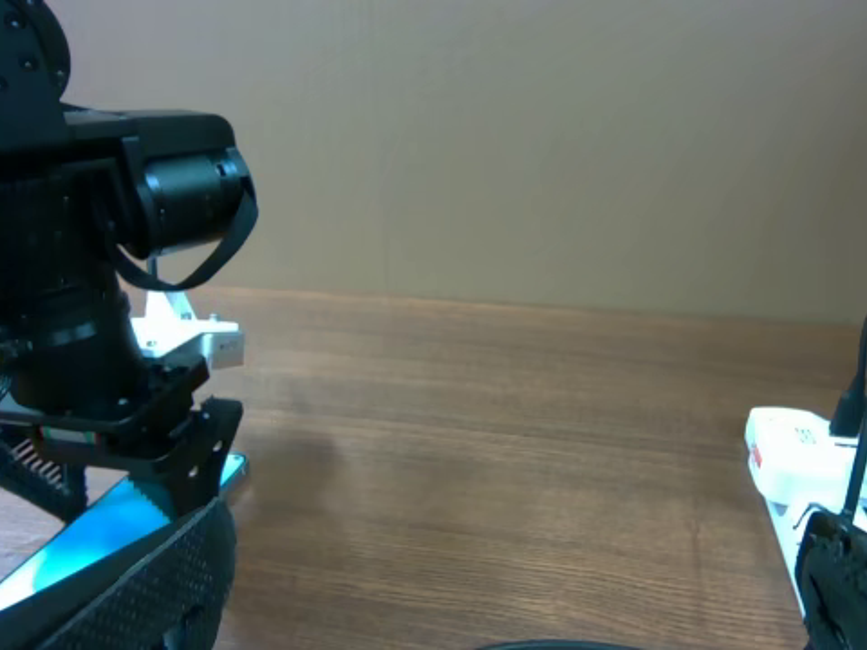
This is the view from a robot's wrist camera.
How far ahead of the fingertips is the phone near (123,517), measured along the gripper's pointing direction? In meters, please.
~0.171 m
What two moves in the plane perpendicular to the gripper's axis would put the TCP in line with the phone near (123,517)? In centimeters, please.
Left by 21.7 cm; down by 15.7 cm
